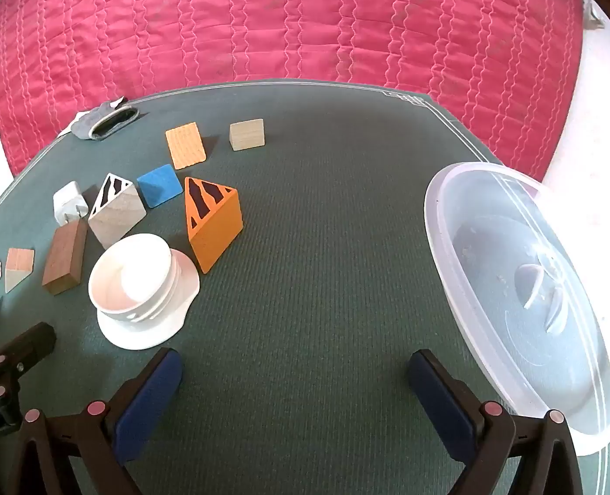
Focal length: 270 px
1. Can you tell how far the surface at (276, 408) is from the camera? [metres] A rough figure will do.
0.09 m
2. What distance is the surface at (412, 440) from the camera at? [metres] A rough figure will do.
0.08 m
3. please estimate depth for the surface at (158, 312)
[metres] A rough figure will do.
0.11 m
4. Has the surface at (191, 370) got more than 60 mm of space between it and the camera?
yes
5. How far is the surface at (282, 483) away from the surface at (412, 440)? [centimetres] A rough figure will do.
6 cm
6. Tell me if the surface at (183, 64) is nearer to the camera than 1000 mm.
yes
